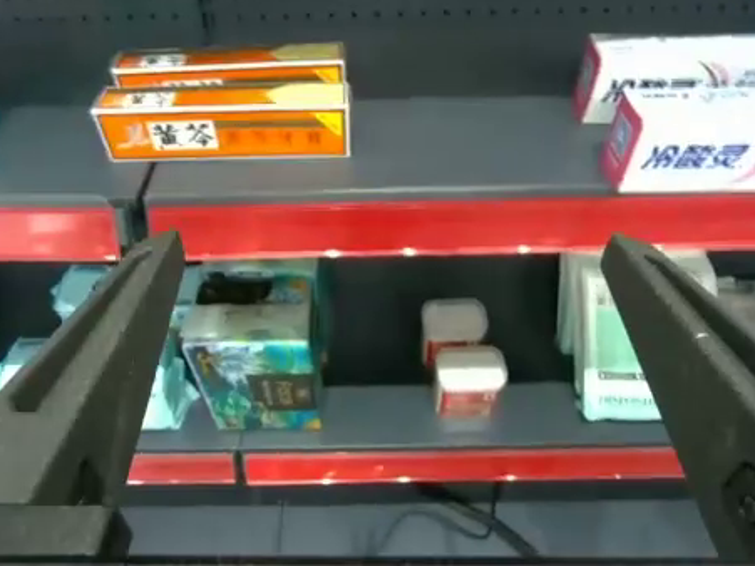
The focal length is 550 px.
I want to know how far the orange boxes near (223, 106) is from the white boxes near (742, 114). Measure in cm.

Looks like 34.4 cm.

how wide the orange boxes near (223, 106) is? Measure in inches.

Maybe 2.0 in.

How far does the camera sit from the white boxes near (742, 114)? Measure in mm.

That's 345 mm.

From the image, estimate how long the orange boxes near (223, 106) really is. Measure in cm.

It's 18.4 cm long.

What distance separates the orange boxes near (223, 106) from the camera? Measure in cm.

I'd say 39.5 cm.

